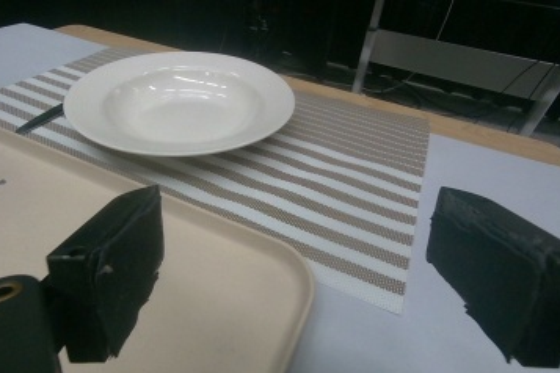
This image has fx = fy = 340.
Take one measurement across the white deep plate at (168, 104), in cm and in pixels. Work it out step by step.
Physical span ~ 20.6 cm
Edges: (65, 104), (294, 104)
Span in pixels = 294 - 65 = 229 px
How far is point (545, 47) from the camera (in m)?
1.555
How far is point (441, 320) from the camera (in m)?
0.203
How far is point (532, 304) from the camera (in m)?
0.061
